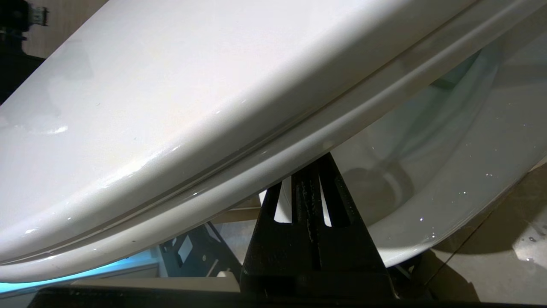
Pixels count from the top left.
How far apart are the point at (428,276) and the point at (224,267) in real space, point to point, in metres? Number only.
0.479
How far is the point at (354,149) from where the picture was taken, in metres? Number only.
0.462
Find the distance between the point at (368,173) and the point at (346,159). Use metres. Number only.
0.043
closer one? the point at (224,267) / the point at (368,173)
point at (368,173)
